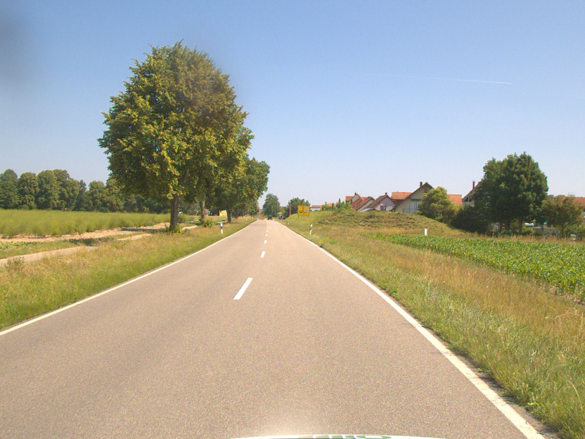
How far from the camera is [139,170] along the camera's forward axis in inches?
1418

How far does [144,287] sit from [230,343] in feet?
21.7

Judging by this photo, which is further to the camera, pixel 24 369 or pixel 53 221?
pixel 53 221

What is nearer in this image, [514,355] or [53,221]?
[514,355]

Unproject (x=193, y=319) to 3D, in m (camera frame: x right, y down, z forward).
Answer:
(-1.52, 1.46, 9.14)

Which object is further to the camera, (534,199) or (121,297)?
(534,199)

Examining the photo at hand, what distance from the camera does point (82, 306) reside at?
34.7 feet

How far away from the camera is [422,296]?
33.6 ft

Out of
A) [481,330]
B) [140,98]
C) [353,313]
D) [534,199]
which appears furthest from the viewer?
[534,199]

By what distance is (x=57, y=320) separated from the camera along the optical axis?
9.19 m

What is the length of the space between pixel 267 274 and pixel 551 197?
7215 centimetres

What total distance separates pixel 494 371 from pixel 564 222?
76.2 m

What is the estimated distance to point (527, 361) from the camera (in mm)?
5345

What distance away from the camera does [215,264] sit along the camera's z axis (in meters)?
19.7

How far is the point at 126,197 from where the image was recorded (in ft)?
121

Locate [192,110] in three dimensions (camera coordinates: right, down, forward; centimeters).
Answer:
(-616, -639, 3660)

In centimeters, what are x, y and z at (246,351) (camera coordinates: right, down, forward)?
(-53, 144, 683)

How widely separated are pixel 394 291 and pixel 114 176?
29.2 meters

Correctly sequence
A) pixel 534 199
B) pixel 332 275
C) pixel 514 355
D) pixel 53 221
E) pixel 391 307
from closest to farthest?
1. pixel 514 355
2. pixel 391 307
3. pixel 332 275
4. pixel 53 221
5. pixel 534 199

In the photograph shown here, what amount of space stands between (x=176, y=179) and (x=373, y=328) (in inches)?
1134

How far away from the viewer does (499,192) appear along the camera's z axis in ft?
254

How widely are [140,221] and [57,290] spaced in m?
58.2

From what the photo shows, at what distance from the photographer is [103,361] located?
21.5 feet
